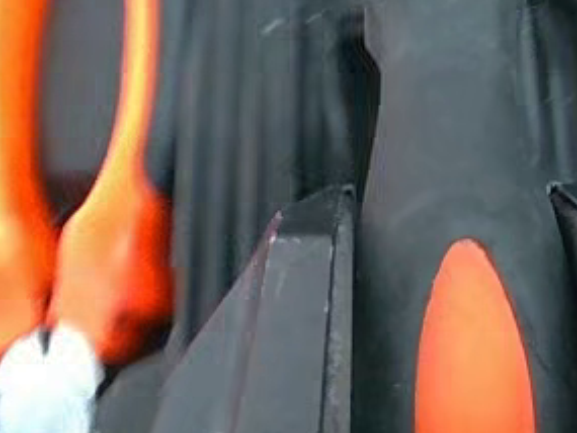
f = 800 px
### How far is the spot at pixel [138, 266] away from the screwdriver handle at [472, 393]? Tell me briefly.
Just about 62 mm.

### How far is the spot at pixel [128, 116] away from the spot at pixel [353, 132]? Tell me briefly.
Just about 34 mm.

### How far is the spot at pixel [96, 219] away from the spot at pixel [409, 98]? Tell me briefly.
Just about 53 mm.

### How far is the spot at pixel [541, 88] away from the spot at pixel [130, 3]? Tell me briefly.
Just about 68 mm.

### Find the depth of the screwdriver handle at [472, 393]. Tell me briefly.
Close to 68 mm.

